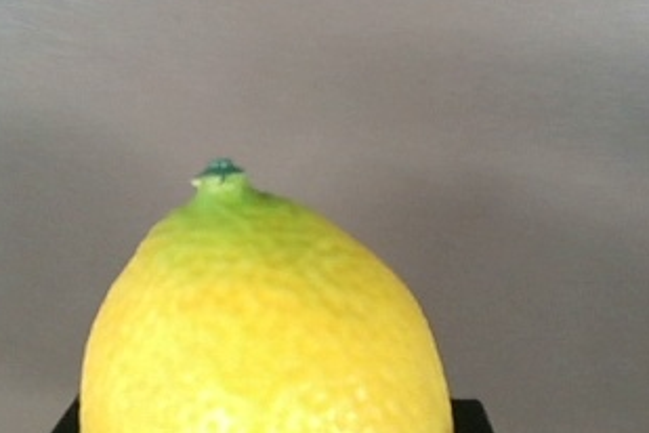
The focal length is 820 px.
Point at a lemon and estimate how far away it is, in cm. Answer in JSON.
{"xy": [267, 406], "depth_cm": 11.3}
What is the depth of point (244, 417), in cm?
11.2
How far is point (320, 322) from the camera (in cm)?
12.1
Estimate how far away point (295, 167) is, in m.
0.258
